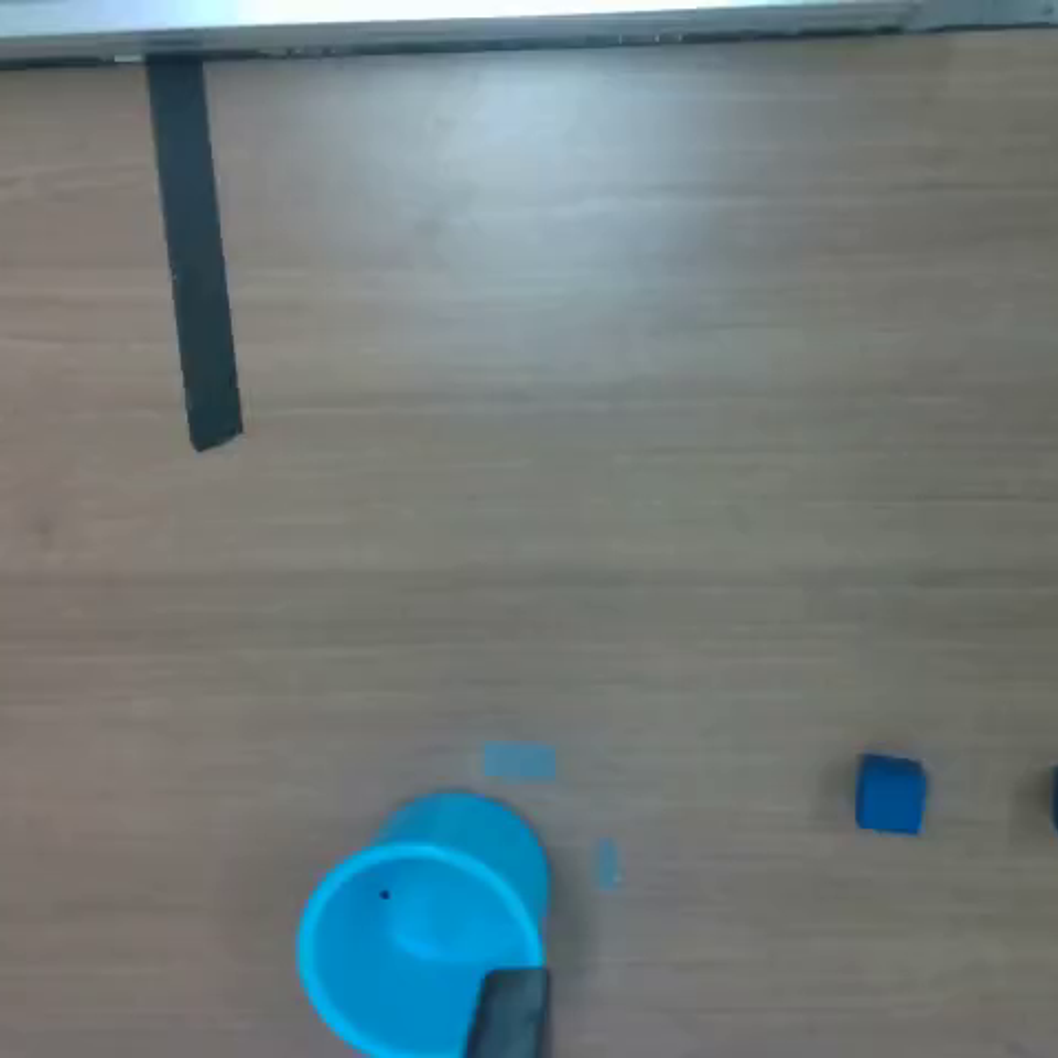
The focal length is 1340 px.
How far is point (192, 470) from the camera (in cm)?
58.1
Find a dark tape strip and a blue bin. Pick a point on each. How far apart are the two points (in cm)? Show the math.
Dark tape strip: pixel (192, 256), depth ≈ 56.1 cm
Blue bin: pixel (419, 929), depth ≈ 61.7 cm
Difference in the image plane ≈ 30.6 cm
Depth difference = 61.7 − 56.1 = 5.6 cm
Straight-line distance = √(difference in the image plane² + depth difference²) = √(30.6² + 5.6²) = 31.1 cm
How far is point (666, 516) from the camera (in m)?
0.571
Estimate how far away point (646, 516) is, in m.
0.572
